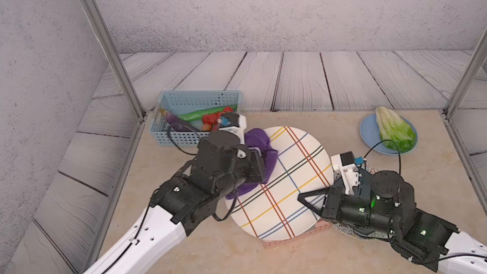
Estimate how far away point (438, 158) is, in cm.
110.3
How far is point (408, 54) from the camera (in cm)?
108.8
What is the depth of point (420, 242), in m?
0.531
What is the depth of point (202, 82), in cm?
118.1
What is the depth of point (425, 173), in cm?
106.0
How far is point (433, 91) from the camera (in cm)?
121.0
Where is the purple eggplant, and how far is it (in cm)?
(177, 123), 117.3 cm
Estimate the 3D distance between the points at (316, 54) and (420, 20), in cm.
33.1
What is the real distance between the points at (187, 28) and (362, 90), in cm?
64.1
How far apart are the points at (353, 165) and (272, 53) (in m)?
0.564
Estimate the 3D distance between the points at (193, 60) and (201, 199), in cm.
71.6
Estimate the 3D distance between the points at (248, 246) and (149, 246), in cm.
48.0
